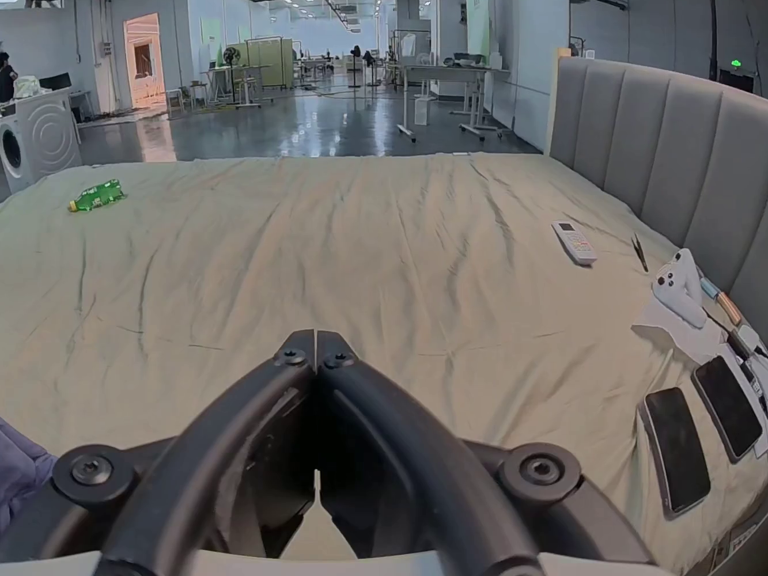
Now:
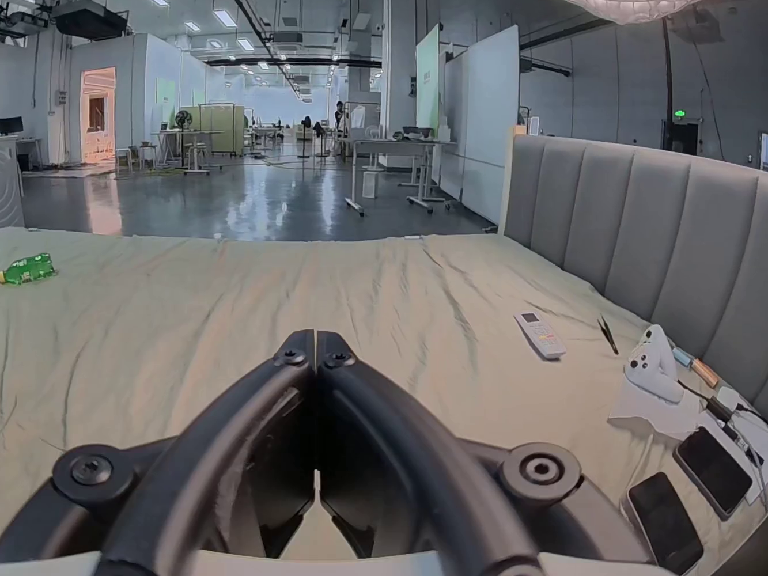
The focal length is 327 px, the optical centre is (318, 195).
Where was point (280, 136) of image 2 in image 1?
[330, 68]
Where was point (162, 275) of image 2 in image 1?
[225, 188]
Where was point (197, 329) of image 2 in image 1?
[260, 227]
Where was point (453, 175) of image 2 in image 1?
[505, 103]
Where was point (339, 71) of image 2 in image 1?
[386, 0]
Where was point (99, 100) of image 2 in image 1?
[144, 47]
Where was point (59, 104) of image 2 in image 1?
[104, 56]
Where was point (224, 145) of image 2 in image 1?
[274, 78]
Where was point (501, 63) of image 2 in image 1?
out of view
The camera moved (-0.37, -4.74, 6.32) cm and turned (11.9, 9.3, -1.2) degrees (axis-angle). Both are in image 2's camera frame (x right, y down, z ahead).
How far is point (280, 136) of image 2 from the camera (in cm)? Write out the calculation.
Match in image 1: (330, 68)
Lens distortion: small
Without the rotation = (330, 68) rotated by (-11.9, -9.3, 1.2) degrees = (279, 141)
Disparity in y = 141 − 136 = 5 px, too small to triangulate
Depth by eye ≈ 680.4 cm
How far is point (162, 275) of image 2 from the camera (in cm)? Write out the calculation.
Match in image 1: (225, 188)
Lens distortion: too large to triangulate
Depth by eye ≈ 71.8 cm
